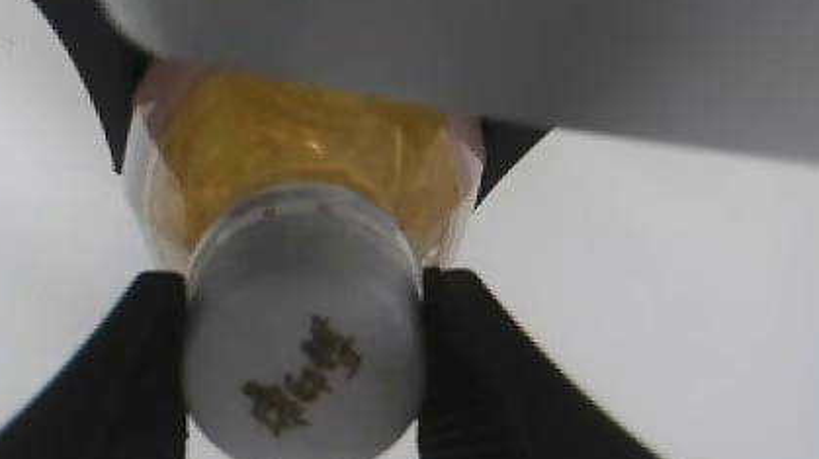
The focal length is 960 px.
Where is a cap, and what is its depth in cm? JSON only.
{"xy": [301, 360], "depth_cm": 10.2}
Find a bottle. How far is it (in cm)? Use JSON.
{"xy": [301, 204], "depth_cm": 11.2}
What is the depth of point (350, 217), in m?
0.11
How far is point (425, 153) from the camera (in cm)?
13.2
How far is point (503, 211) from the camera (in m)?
0.36
